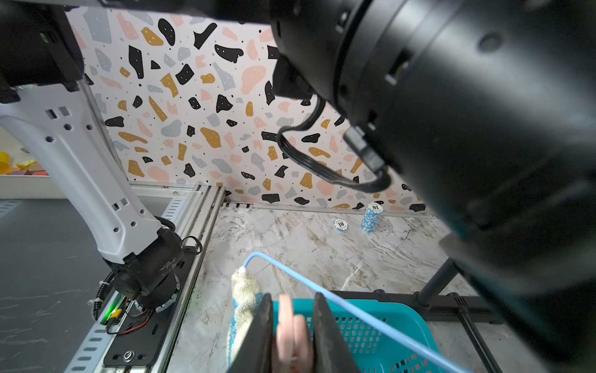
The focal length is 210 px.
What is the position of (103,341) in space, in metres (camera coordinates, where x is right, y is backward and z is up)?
(-0.299, -0.328, -0.228)

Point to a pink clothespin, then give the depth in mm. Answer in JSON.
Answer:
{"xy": [291, 325], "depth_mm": 74}

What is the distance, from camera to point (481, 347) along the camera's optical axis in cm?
36.1

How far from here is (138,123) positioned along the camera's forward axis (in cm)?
53.4

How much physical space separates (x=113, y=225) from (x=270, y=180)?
1.363 ft

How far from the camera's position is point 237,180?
0.636 m

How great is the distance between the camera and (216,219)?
548mm

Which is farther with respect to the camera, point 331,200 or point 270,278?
point 331,200

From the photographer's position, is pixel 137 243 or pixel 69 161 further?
pixel 137 243

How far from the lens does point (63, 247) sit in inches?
17.16

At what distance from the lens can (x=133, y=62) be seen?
461 millimetres

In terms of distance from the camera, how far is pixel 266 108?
525mm

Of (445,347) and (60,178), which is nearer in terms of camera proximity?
(60,178)

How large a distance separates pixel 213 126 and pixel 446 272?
0.573m

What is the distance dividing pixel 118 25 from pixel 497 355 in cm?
93.7

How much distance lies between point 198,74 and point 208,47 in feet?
0.199

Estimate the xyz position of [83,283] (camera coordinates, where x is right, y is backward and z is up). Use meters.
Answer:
(-0.391, -0.387, -0.171)

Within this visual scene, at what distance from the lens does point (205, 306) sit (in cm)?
38.6
